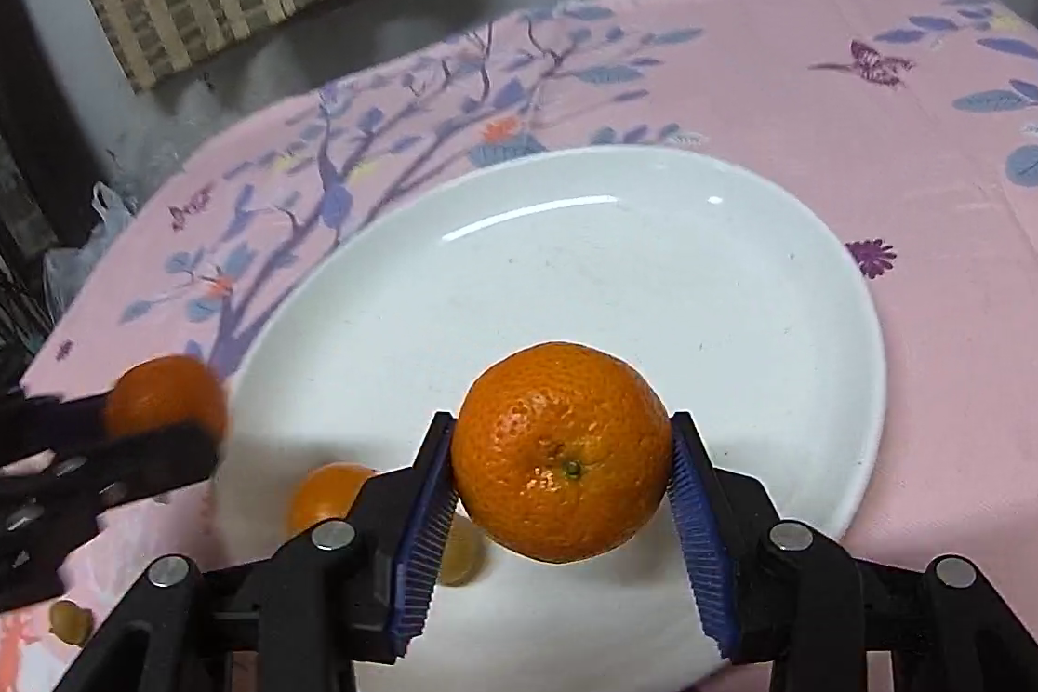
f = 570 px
Input: To get to the pink tree-print cloth seen at 1024,355 in this view, which way must the white plate seen at 653,263 slide, left or right?
A) right
B) left
Output: A)
Input: Based on the image, is the tangerine more than 0.69 in across?
A) No
B) Yes
Output: B)
Input: Quick one: is the tangerine farther from the lens than the pink tree-print cloth seen at 1024,355, or closer?
A) farther
B) closer
Output: B)
Input: Depth check: is the pink tree-print cloth seen at 1024,355 closer to or farther from the camera than the white plate seen at 653,263 is? Choose closer or farther.
A) farther
B) closer
Output: B)
Input: If the robot picked up the pink tree-print cloth seen at 1024,355, would it need to carry it left or right to reach the tangerine?
A) right
B) left
Output: B)
Input: Within the camera frame, is the tangerine situated up or down from the white plate seen at 653,263?
A) up
B) down
Output: B)
